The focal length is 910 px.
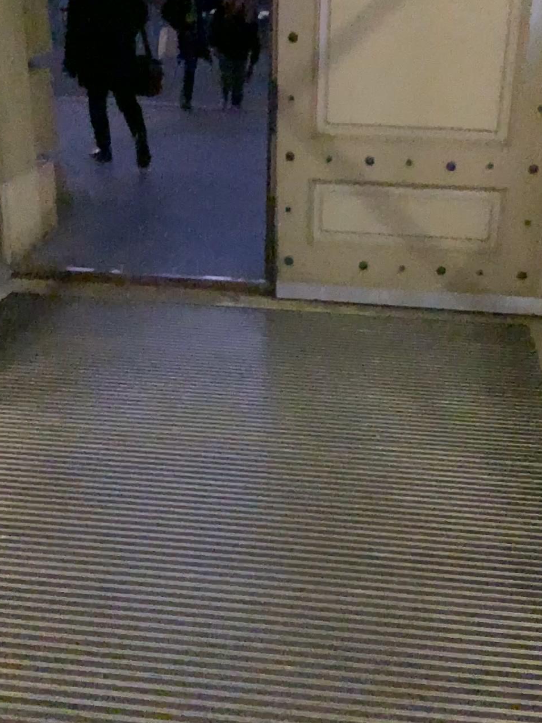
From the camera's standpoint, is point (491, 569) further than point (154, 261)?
No

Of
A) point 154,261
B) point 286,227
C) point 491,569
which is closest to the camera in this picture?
point 491,569

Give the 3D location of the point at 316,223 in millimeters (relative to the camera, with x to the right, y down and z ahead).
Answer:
(216, -654, 4275)

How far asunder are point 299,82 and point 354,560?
7.60 ft

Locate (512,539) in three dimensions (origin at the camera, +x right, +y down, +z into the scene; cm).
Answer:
(70, 51, 266)

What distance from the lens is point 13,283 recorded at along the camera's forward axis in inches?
177

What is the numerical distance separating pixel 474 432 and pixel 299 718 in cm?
146

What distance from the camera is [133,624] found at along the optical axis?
2341 millimetres

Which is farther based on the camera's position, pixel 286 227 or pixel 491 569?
pixel 286 227

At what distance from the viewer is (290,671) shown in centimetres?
219

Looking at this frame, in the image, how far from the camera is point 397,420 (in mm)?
3333

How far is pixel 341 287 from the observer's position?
4.37 metres

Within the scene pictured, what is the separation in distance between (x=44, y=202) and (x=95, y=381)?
5.73ft

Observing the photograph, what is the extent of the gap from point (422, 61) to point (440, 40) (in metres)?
0.12

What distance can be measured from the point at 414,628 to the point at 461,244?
230cm

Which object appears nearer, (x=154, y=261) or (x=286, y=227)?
(x=286, y=227)

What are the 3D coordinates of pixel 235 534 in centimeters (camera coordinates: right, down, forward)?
(-10, 50, 269)

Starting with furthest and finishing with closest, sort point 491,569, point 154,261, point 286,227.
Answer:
point 154,261
point 286,227
point 491,569

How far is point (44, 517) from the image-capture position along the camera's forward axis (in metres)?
2.76

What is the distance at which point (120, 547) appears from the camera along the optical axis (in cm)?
263

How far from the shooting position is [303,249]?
4.34 metres

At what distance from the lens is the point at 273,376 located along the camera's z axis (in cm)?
365

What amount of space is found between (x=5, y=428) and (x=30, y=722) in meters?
1.38
